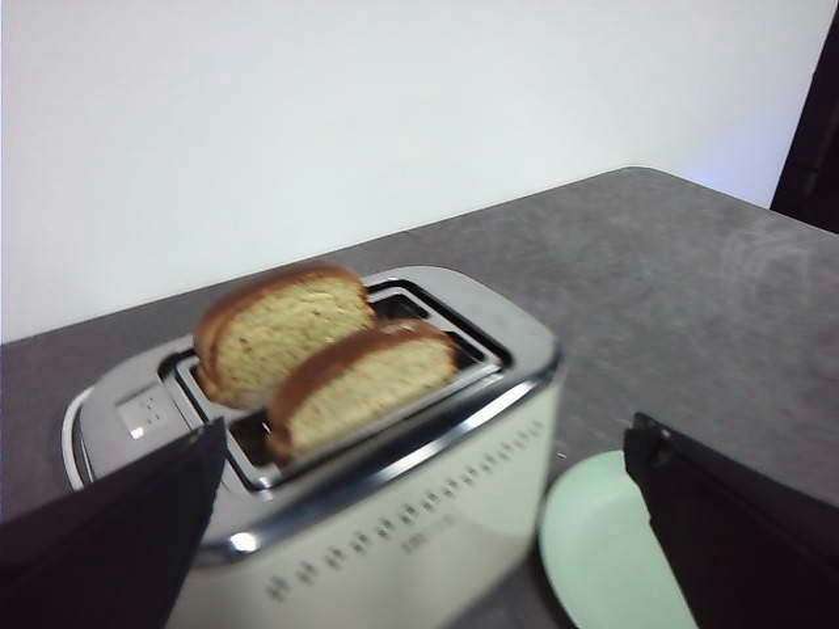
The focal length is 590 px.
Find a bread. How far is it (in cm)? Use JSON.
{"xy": [275, 321], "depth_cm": 33.9}
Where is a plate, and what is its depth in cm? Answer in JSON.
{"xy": [607, 569], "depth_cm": 42.9}
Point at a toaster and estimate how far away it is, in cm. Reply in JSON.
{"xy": [383, 530], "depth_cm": 29.6}
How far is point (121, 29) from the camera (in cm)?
59.5
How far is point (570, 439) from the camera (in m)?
0.55
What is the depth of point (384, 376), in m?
0.29
